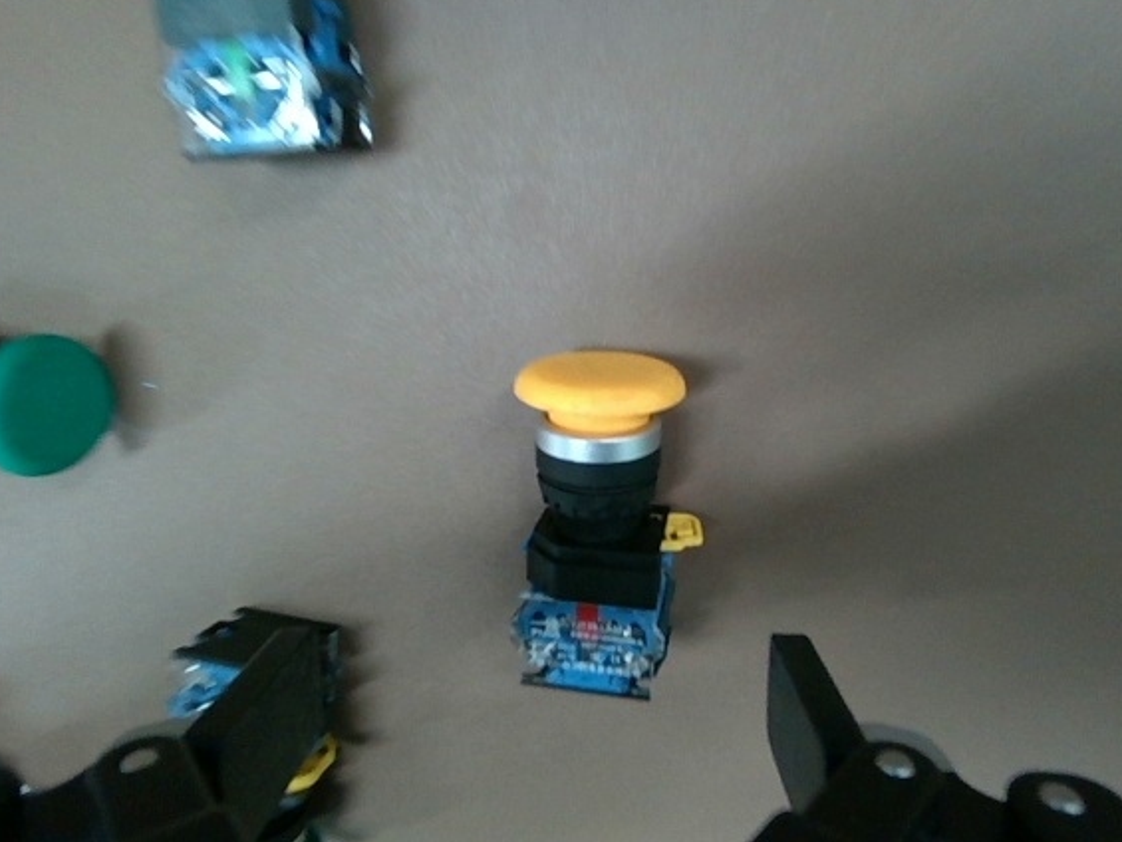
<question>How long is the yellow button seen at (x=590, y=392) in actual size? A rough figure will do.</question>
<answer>Around 0.04 m.</answer>
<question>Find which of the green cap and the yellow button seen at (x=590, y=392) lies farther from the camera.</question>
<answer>The green cap.</answer>
